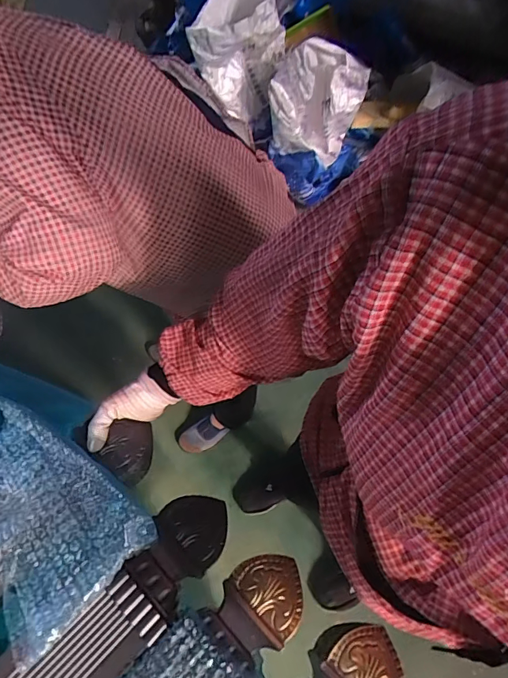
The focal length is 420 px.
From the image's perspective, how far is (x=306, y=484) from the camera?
1.166 meters

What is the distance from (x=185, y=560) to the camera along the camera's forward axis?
1.553 ft

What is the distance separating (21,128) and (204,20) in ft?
4.642

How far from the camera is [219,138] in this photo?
2.031 feet

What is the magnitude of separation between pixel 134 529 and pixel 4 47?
0.527 m

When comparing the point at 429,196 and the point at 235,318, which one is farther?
the point at 235,318

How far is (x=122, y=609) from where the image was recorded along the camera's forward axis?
44.6cm

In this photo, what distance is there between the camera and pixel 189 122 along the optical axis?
1.891 feet

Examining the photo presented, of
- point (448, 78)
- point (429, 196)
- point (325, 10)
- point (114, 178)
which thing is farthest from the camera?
point (325, 10)

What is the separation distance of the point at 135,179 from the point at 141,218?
50 millimetres

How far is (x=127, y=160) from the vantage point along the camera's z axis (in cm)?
51.7

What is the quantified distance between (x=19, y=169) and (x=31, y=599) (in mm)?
445

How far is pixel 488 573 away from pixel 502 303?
0.149 meters

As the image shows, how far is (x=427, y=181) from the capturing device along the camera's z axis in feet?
0.683

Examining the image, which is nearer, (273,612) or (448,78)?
(273,612)

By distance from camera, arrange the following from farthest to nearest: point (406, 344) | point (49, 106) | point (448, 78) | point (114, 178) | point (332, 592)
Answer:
point (448, 78) → point (332, 592) → point (114, 178) → point (49, 106) → point (406, 344)

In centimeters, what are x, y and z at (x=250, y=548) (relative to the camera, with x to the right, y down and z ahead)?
(-1.0, 58.3, 115.6)

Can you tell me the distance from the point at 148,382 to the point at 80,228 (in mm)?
203

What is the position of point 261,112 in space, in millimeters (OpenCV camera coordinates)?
(29, -925, 1697)

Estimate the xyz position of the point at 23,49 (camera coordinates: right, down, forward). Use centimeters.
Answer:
(-25.2, -31.6, 45.3)

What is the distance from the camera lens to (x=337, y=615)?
108.1 centimetres

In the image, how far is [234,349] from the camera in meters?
0.442

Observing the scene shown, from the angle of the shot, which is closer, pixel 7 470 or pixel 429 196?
pixel 429 196
